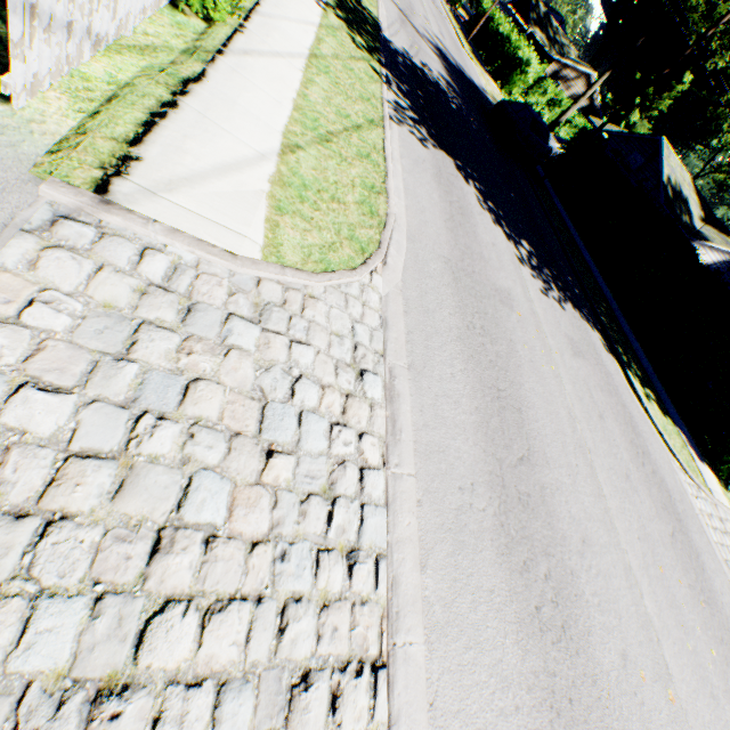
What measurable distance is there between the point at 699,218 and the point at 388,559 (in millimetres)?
39262

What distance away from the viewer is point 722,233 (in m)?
29.4

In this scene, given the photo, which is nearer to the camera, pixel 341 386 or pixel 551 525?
pixel 341 386

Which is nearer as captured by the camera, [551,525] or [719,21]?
[551,525]

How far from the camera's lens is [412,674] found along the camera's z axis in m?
2.71

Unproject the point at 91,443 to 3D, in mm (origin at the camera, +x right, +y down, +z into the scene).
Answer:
(-1653, 473, 2209)

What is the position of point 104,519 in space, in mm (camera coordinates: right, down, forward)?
(-1476, 875, 2066)

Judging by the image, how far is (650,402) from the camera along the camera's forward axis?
10531 millimetres

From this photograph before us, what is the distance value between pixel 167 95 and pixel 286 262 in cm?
238

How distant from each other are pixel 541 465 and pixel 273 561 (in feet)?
14.0

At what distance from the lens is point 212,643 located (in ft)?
6.80

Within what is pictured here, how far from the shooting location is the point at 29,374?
220 cm

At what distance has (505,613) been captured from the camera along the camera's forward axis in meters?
3.55

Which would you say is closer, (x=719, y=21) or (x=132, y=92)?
(x=132, y=92)

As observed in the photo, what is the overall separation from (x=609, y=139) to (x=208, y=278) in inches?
1576

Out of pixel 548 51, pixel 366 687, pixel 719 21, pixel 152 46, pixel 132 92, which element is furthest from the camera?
pixel 548 51

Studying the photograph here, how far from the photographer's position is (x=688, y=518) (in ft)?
26.1

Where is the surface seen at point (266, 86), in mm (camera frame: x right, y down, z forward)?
(-1532, -4331, 5668)

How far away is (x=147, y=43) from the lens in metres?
4.53

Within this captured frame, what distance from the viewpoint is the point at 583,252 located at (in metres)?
16.0

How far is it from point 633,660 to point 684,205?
113 feet

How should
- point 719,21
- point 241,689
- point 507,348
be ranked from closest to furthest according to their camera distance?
point 241,689
point 507,348
point 719,21

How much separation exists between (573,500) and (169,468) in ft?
17.9
